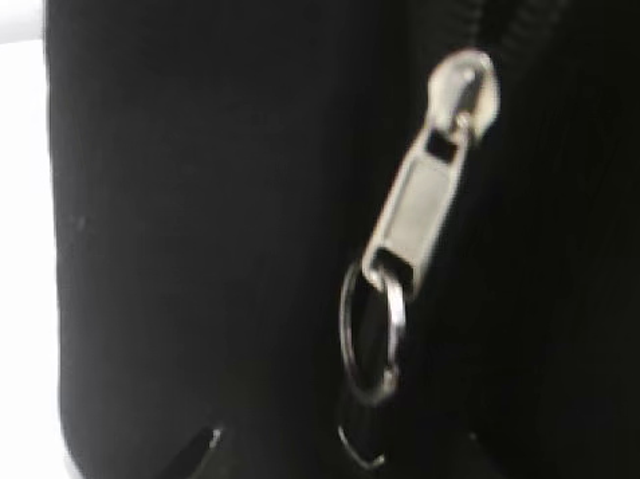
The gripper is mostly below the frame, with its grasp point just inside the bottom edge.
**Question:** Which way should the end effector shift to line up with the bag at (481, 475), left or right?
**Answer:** right

